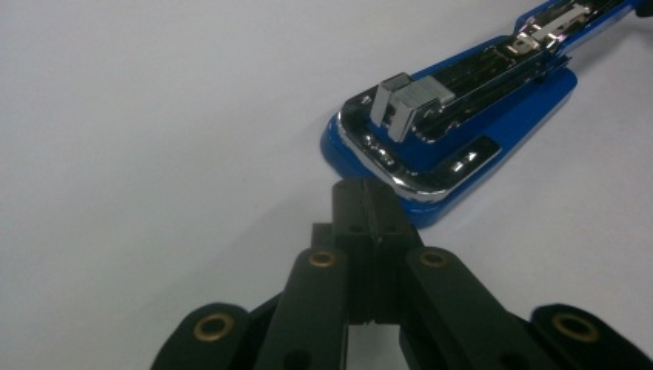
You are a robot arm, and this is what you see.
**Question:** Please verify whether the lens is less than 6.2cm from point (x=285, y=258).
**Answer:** no

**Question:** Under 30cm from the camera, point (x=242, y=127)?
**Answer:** yes

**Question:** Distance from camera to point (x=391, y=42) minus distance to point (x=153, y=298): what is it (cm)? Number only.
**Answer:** 8.4

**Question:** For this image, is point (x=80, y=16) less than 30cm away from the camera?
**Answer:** yes

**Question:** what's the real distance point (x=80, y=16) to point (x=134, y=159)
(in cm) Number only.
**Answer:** 10.3

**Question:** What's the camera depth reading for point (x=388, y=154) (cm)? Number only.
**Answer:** 11.9

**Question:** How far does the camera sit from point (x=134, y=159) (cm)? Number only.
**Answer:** 12.8

